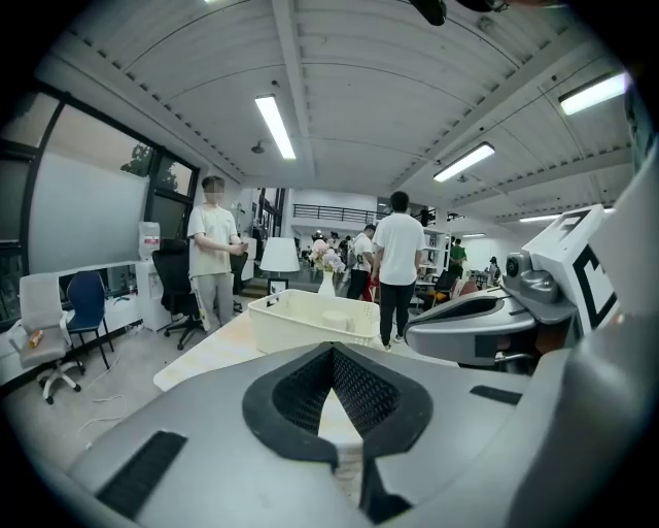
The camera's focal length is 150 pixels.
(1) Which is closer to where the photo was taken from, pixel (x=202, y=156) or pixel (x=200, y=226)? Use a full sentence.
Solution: Of the two, pixel (x=202, y=156) and pixel (x=200, y=226), the one nearest the camera is pixel (x=200, y=226).
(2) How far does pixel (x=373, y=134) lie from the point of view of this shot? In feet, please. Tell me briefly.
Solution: The camera depth at pixel (x=373, y=134) is 6.0 feet.
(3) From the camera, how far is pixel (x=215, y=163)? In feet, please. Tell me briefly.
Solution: Measured from the camera, pixel (x=215, y=163) is 7.7 feet away.
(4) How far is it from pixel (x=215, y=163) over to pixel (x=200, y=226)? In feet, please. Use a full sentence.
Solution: The real-world distance between pixel (x=215, y=163) and pixel (x=200, y=226) is approximately 7.8 feet.
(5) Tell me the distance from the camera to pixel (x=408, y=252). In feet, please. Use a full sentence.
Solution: Seen from the camera, pixel (x=408, y=252) lies at a depth of 4.5 feet.
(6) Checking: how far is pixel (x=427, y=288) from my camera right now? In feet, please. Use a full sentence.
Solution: From where the picture was taken, pixel (x=427, y=288) is about 10.6 feet away.
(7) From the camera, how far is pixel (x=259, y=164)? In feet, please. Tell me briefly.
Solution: In camera coordinates, pixel (x=259, y=164) has a depth of 9.6 feet.
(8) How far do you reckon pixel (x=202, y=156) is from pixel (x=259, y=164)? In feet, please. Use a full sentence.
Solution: The real-world distance between pixel (x=202, y=156) and pixel (x=259, y=164) is approximately 4.1 feet.
